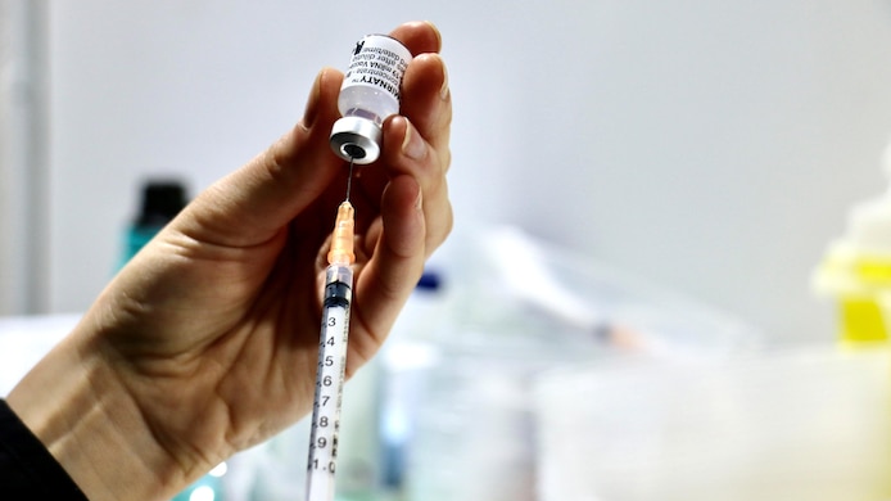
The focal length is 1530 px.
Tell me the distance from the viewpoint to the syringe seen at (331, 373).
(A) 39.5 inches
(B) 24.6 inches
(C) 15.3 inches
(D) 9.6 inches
C
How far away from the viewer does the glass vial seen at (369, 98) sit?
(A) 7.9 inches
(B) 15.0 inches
B
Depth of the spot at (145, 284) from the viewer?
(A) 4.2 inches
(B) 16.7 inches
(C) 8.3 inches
B
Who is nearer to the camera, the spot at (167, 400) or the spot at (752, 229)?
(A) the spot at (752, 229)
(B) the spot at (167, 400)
B
